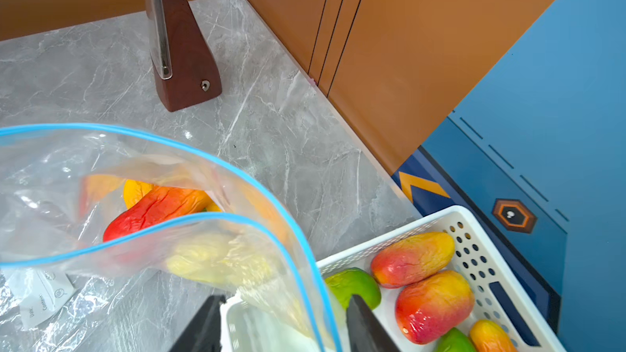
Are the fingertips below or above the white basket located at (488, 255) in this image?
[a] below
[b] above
[a]
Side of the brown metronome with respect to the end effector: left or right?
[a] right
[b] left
[b]
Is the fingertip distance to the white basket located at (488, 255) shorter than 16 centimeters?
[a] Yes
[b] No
[b]
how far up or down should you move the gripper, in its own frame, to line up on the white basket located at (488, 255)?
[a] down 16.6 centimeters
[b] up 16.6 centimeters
[a]
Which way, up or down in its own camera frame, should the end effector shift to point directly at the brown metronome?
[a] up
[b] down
[a]
